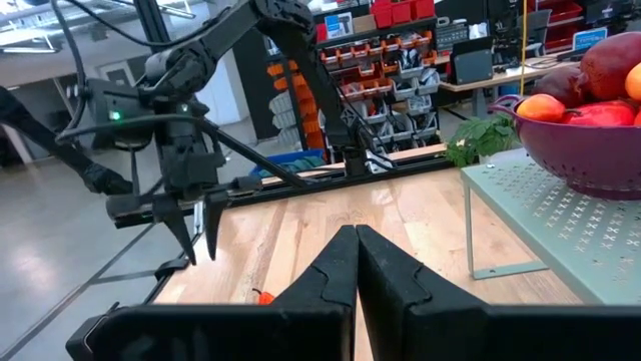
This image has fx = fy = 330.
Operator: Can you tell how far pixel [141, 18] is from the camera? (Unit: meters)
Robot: 0.654
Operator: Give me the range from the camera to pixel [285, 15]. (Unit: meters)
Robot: 0.540
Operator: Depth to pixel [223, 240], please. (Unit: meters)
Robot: 0.661
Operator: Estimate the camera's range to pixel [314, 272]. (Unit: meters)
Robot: 0.071
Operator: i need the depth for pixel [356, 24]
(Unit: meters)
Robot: 2.163
